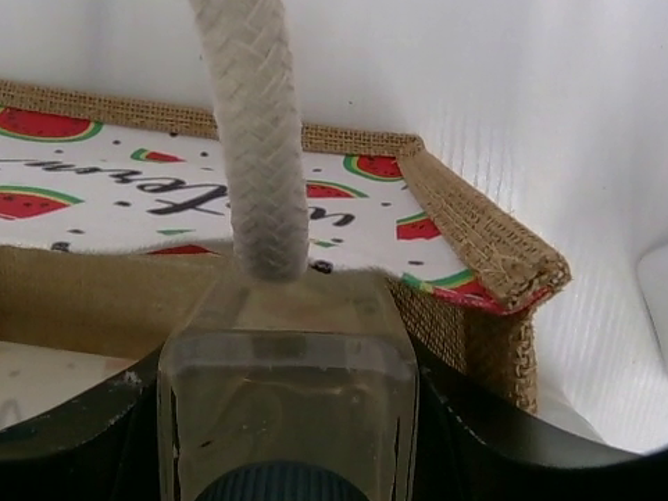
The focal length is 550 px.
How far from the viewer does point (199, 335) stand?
95 mm

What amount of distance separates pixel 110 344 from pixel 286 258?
19.2cm

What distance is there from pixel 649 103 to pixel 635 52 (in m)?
0.023

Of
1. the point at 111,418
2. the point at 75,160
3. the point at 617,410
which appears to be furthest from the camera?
the point at 617,410

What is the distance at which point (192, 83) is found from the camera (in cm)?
22.4

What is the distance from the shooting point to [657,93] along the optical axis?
0.779ft

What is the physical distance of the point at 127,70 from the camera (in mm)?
222

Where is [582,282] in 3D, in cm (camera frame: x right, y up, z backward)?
(11.6, -1.5, -25.8)

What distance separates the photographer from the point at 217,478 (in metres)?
0.090

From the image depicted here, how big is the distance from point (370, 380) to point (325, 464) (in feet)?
0.051

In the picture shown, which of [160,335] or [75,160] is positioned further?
[160,335]

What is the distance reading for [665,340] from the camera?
0.254m

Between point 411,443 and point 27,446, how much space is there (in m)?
0.060

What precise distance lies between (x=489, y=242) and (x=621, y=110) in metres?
0.177

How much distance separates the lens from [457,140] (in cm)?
23.8

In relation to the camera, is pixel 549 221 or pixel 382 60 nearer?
pixel 382 60

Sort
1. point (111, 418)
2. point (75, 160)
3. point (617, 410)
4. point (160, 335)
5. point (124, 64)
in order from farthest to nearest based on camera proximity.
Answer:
1. point (617, 410)
2. point (160, 335)
3. point (124, 64)
4. point (75, 160)
5. point (111, 418)

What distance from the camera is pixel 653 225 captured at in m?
0.252

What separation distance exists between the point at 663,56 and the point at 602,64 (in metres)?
0.026

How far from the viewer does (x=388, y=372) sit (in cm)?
9.1

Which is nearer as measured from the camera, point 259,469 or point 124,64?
point 259,469

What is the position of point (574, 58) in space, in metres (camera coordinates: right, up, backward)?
(0.100, 0.080, -0.232)

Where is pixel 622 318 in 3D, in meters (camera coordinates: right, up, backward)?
(0.137, -0.032, -0.264)
